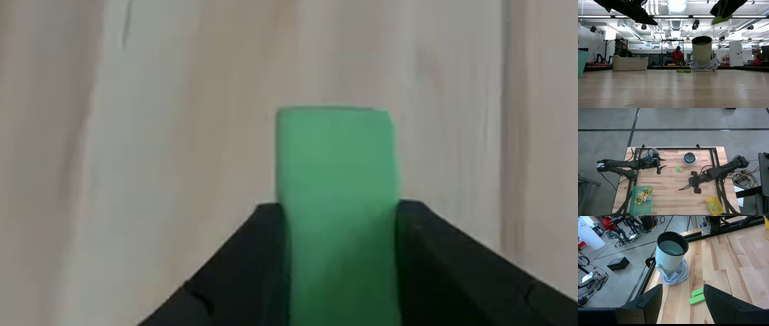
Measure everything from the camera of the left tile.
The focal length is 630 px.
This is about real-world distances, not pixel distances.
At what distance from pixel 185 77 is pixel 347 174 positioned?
18.5 cm

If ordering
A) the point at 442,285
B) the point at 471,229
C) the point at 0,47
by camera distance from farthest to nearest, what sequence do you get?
the point at 0,47 → the point at 471,229 → the point at 442,285

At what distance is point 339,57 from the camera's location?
10.66 inches

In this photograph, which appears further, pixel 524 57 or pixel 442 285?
pixel 524 57

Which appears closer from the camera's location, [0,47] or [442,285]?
[442,285]

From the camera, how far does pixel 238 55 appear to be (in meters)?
0.27

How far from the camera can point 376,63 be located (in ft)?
0.88

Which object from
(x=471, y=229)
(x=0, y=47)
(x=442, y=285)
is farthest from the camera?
(x=0, y=47)

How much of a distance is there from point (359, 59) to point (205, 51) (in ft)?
0.22

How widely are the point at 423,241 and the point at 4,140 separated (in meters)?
0.23

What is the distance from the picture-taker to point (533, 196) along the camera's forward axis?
255 millimetres

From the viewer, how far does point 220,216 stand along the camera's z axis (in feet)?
0.86

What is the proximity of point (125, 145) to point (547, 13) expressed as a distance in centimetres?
19.0

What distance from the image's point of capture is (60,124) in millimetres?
273

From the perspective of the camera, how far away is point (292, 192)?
0.10 metres

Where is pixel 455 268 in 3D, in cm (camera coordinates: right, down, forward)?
(2.1, 1.3, 8.1)

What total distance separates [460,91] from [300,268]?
0.19m

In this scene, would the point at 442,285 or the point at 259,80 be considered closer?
the point at 442,285

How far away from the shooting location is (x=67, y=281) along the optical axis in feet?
0.86

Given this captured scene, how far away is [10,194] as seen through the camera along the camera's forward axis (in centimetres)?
26.9

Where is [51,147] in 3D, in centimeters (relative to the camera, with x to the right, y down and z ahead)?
(-10.2, -0.7, 27.1)

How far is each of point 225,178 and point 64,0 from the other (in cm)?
11.1

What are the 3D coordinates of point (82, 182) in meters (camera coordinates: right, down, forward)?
(-0.087, 0.008, 0.268)
